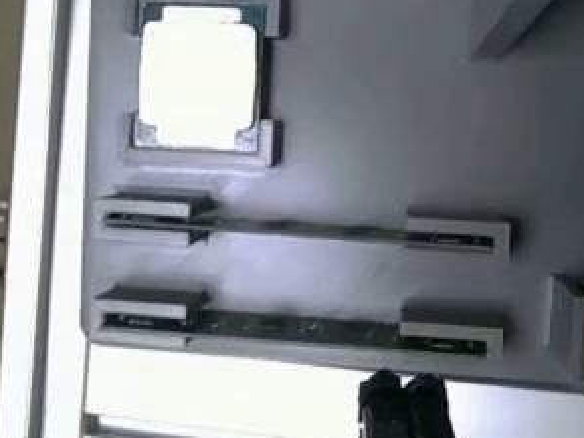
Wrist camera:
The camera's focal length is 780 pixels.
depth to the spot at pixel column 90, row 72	0.298 metres.
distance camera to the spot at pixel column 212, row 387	0.308 metres.
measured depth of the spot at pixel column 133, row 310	0.280 metres.
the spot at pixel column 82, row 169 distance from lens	0.313 metres.
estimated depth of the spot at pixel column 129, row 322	0.281 metres.
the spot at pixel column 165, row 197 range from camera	0.287 metres.
